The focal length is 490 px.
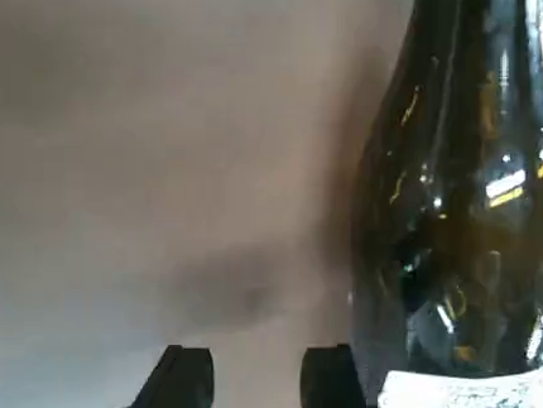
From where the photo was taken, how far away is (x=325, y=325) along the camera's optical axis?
0.776 ft

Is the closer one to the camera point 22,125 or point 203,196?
point 22,125

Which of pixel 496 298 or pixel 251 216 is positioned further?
pixel 251 216

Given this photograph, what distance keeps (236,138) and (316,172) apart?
0.04 metres

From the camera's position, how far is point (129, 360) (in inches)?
7.81

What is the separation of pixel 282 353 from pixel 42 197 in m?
0.13

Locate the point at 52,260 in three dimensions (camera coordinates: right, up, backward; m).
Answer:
(-0.074, -0.019, -0.168)

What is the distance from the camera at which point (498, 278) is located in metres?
0.15

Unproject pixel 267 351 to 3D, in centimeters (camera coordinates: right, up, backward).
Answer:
(-0.2, -7.0, -22.8)

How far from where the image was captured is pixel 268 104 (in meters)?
0.18

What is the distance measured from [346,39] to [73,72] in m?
0.09

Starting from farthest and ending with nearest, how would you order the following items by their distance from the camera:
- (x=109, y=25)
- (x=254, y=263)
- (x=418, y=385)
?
(x=254, y=263) → (x=418, y=385) → (x=109, y=25)

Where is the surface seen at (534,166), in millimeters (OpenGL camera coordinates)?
(80, 12, -145)

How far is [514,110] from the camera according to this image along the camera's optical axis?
14.1cm

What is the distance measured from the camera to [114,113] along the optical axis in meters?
0.16

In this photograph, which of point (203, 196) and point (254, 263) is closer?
point (203, 196)

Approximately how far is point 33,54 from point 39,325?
9.4cm

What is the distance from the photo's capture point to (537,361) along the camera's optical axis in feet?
0.55

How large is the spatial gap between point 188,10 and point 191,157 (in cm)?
4.8

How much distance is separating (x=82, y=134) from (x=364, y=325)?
0.12 metres

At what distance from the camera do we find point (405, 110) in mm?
154

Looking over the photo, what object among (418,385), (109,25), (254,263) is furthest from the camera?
(254,263)

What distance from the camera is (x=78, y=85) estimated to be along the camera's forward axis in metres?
0.15
